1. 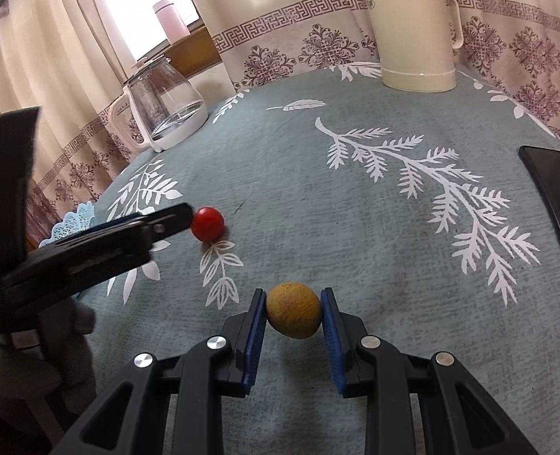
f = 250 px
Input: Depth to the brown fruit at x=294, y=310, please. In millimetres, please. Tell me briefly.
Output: About 103 millimeters from the camera.
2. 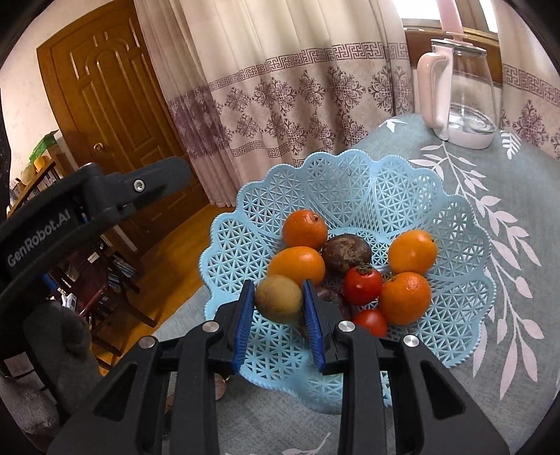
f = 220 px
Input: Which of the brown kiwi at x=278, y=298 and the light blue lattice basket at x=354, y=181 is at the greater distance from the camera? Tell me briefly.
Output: The light blue lattice basket is further.
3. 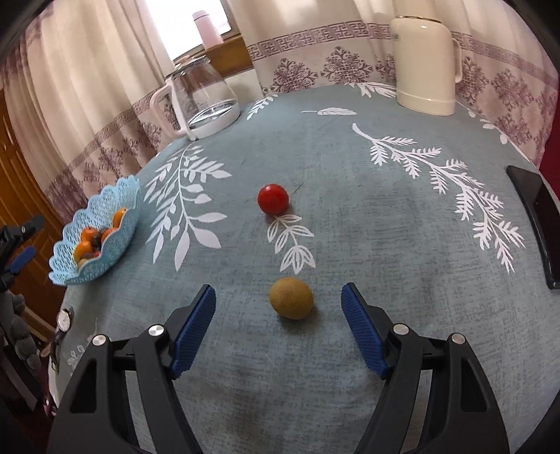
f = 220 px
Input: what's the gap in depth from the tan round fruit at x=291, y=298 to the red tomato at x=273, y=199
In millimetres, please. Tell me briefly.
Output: Estimated 69 millimeters.
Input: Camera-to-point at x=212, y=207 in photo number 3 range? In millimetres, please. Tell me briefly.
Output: I'd say 244 millimeters.
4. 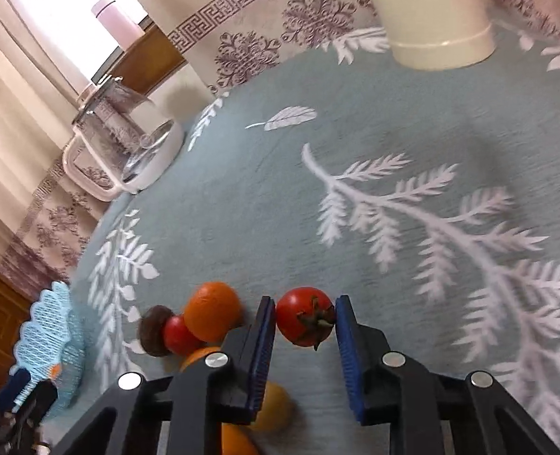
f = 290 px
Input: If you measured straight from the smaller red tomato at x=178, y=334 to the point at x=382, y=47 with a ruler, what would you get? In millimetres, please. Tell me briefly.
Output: roughly 391 millimeters
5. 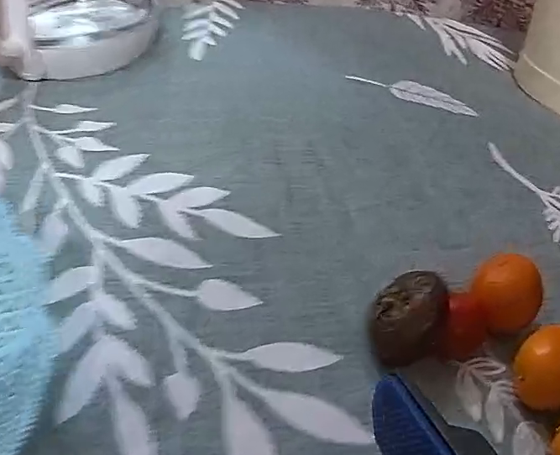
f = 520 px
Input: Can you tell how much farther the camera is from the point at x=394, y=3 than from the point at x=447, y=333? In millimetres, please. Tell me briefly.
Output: By about 392 millimeters.
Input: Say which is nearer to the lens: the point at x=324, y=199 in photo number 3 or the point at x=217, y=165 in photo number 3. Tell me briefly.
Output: It's the point at x=324, y=199 in photo number 3.
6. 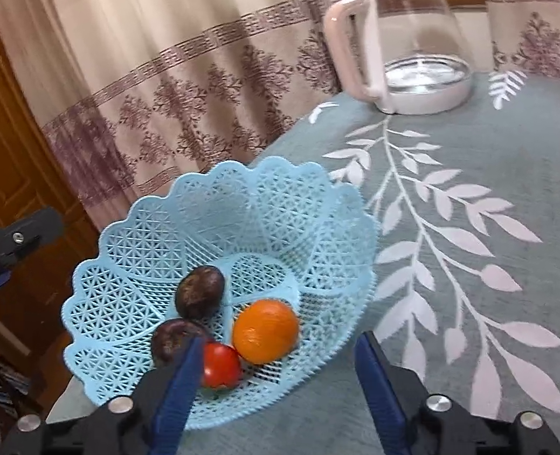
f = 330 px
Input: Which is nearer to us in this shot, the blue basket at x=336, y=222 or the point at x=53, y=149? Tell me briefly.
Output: Closer: the blue basket at x=336, y=222
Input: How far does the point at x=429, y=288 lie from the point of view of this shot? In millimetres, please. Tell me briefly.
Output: 192 millimeters, roughly.
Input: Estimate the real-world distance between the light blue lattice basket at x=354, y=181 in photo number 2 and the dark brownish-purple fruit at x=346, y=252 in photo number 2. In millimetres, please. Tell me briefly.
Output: It comes to 88 millimeters.
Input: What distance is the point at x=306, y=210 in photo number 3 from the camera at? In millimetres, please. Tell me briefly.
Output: I'd estimate 197 millimeters.
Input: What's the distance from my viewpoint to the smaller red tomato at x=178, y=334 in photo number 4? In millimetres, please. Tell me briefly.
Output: 181 millimeters, roughly.
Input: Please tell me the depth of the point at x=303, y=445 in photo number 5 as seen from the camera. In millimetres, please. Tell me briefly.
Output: The depth is 188 millimeters.
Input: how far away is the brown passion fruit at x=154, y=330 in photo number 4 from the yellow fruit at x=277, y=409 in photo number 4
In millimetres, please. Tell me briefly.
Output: roughly 111 millimeters
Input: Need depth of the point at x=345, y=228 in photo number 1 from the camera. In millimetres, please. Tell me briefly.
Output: Close to 163 millimeters.
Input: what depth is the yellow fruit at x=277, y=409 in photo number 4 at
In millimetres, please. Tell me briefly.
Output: The depth is 119 millimeters.
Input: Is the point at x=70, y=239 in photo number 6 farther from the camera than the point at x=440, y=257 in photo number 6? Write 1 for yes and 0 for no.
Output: 1
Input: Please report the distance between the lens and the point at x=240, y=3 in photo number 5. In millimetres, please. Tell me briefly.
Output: 538 millimeters, roughly.
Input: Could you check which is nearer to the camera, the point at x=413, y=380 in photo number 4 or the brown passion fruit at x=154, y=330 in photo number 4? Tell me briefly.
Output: I'd say the point at x=413, y=380 in photo number 4.
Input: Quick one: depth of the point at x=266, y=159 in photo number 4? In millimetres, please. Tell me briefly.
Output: 275 millimeters, roughly.
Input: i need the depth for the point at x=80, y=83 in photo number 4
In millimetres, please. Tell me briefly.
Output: Looks like 531 millimeters.
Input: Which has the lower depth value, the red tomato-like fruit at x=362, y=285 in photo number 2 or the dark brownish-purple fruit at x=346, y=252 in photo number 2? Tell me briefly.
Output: The closer one is the red tomato-like fruit.
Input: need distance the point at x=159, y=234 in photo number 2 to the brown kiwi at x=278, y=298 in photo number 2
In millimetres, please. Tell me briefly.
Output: Estimated: 1796 millimeters.
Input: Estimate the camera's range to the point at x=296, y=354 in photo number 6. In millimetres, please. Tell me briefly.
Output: Depth: 178 millimeters.
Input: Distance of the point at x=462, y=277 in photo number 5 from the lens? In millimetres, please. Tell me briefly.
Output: I'd say 266 millimeters.
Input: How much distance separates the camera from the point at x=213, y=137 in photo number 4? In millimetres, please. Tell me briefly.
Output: 400 millimeters or so.
